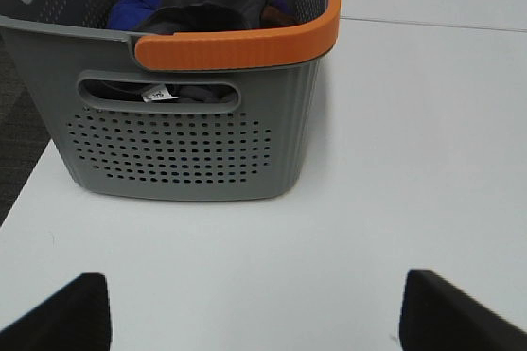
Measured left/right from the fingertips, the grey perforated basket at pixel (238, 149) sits 9 millimetres left.
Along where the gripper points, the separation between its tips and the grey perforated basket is 281 millimetres.
